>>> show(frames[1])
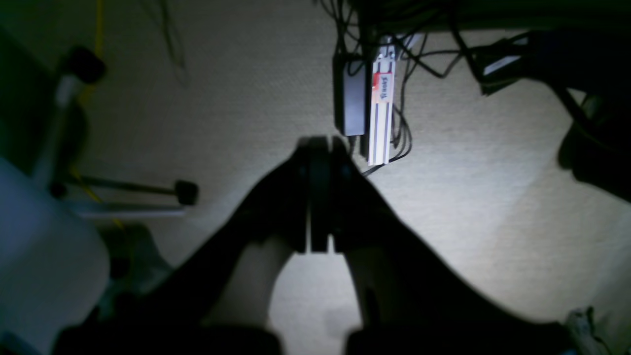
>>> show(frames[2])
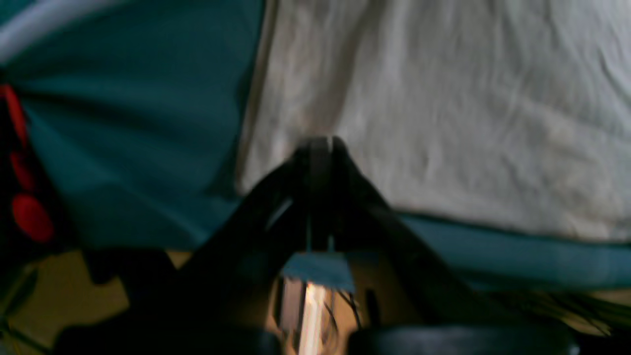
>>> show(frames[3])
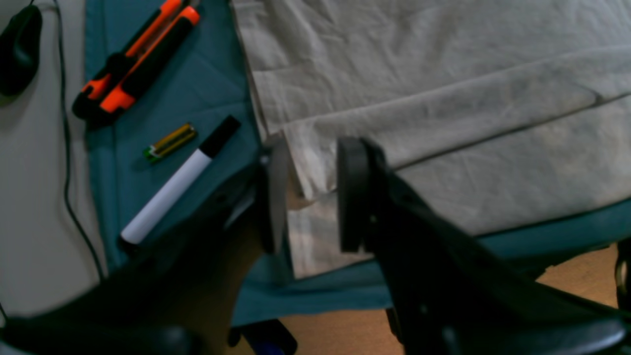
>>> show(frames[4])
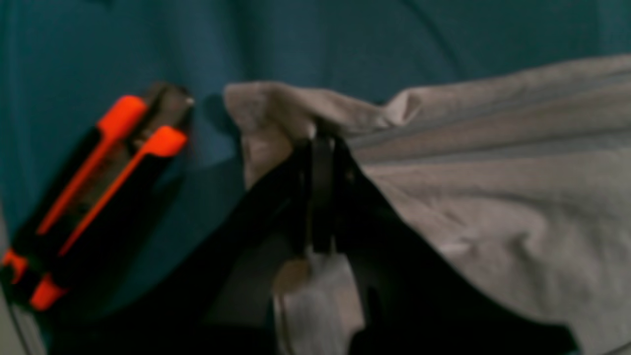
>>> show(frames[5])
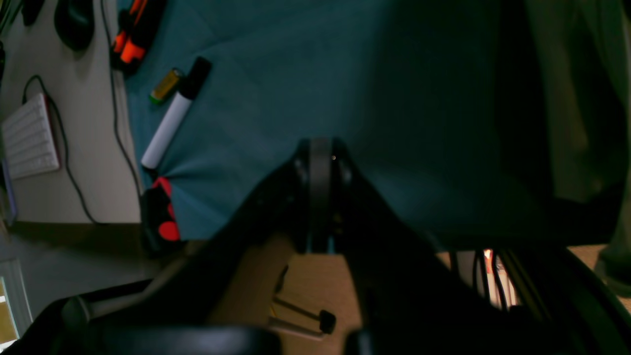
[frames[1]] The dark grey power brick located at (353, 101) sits 718mm from the camera.
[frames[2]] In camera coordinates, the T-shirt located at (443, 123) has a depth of 183mm.
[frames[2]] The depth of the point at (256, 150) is 155mm.
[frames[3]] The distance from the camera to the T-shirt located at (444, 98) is 226mm.
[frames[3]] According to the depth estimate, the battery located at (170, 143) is 237mm from the camera.
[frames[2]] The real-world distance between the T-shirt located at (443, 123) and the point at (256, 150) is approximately 127mm.
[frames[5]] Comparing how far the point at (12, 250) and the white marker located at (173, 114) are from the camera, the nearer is the white marker located at (173, 114).
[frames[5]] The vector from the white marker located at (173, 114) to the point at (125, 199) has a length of 163mm.
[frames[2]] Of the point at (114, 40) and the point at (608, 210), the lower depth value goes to the point at (114, 40).
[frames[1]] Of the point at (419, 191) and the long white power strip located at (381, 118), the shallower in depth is the long white power strip located at (381, 118).
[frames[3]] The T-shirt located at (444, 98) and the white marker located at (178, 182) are 239mm apart.
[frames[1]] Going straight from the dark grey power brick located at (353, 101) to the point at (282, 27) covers 258mm.
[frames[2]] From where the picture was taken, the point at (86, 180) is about 137mm away.
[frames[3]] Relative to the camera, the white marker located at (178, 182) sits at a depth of 232mm.
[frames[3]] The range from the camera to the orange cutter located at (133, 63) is 241mm.
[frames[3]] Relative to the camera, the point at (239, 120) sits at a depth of 244mm.
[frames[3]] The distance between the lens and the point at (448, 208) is 217mm.
